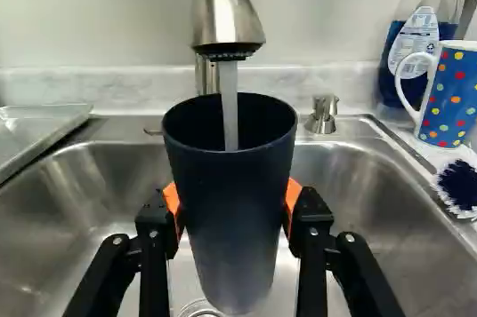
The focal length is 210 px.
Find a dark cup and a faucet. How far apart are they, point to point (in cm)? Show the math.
Dark cup: pixel (232, 191), depth ≈ 9.4 cm
Faucet: pixel (321, 122), depth ≈ 36.6 cm
Gap in the image plane ≈ 16.4 cm
Depth gap = 36.6 - 9.4 = 27.2 cm
Straight-line distance = sqrt(gap in the image plane^2 + depth gap^2) = sqrt(16.4^2 + 27.2^2) = 31.8 cm
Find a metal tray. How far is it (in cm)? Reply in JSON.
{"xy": [3, 151], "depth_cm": 34.6}
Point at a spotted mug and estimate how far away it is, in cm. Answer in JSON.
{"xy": [465, 70], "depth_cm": 26.8}
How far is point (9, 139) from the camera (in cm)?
37.7
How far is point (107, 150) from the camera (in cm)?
37.0
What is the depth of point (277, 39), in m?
0.404
